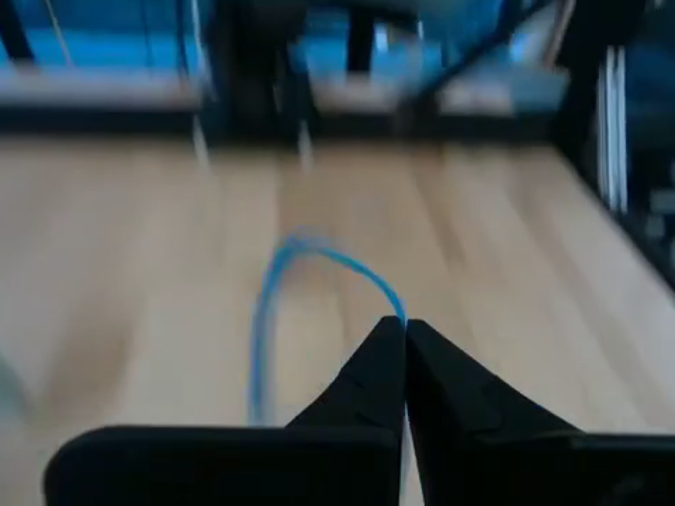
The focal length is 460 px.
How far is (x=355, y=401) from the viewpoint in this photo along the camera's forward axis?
6.5cm

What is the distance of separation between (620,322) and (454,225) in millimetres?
149

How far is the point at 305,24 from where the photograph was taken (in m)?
0.403

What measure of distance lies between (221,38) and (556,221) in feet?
1.178

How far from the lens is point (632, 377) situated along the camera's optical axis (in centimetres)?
29.4

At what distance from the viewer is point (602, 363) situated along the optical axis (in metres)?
0.301

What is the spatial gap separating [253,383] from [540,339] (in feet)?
0.647

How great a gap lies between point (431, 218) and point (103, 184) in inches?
11.39

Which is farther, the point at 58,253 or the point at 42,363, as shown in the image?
the point at 58,253

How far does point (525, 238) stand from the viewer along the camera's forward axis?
393 millimetres

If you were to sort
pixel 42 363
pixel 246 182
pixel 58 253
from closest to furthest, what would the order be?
pixel 42 363 < pixel 58 253 < pixel 246 182

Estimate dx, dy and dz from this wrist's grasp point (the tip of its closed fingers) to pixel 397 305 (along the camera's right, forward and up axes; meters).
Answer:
(0.029, 0.217, -0.018)

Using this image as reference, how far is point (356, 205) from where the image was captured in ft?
1.341

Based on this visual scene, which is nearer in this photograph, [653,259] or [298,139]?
[653,259]

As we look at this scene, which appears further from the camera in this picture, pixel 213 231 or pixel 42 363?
pixel 213 231

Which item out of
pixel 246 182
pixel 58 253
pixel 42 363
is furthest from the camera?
pixel 246 182

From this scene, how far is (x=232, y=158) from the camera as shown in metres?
0.450

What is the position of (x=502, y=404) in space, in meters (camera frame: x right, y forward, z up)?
(0.024, 0.064, -0.022)

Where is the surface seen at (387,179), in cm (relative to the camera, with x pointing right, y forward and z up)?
(4.9, 44.3, 7.2)

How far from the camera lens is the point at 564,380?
0.289 m

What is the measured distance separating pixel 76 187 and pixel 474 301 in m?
0.347

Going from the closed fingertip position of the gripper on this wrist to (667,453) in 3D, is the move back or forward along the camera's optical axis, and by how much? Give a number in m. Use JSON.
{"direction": "back", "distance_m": 0.075}

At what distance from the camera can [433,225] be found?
1.300 feet

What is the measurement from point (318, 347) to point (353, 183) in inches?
7.52

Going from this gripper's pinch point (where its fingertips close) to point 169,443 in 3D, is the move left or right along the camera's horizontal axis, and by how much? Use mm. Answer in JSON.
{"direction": "left", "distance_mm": 28}

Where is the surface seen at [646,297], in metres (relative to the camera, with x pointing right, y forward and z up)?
(0.247, 0.351, -0.036)

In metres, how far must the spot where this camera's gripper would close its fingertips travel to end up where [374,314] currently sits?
0.212
